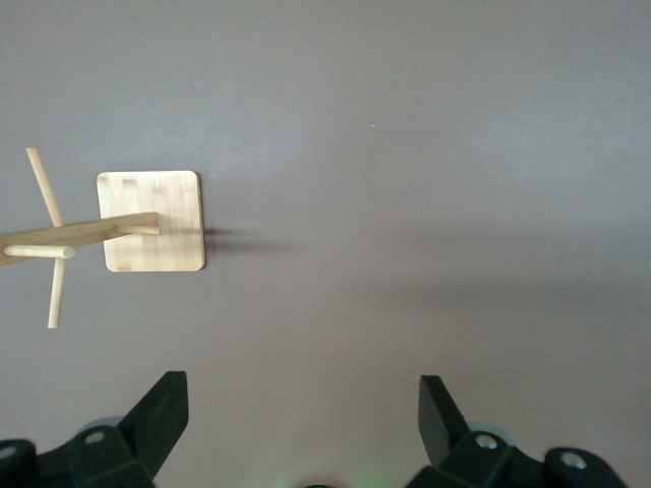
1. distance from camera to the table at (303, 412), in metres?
Roughly 0.687 m.
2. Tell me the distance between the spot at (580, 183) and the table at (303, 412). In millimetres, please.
About 592 mm, straight-line.
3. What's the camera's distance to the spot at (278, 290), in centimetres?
I'd say 65.2 cm.
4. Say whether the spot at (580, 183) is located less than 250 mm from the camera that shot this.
No.
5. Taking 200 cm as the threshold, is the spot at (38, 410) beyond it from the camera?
No.
